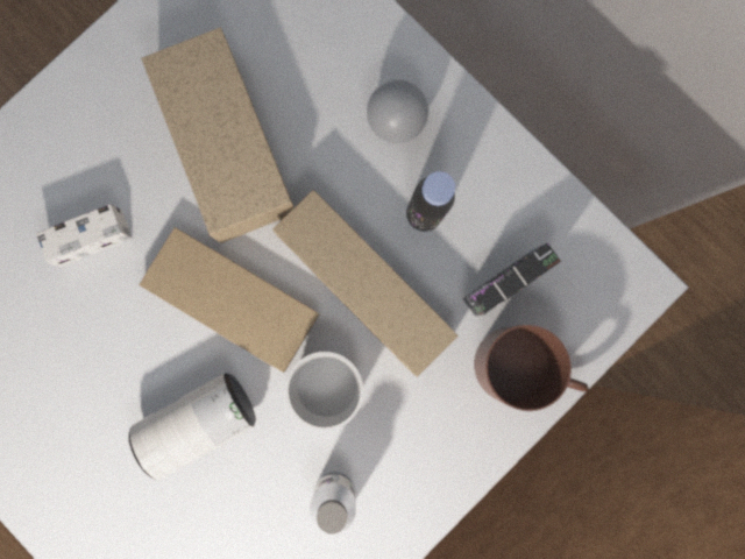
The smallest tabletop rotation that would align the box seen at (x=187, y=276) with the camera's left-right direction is 31°.
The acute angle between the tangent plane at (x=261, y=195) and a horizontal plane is 0°.
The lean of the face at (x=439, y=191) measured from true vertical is 90°.
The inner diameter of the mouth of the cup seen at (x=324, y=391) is 0.07 m.
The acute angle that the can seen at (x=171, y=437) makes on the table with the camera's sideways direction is 29°.
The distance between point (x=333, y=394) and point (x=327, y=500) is 0.13 m.
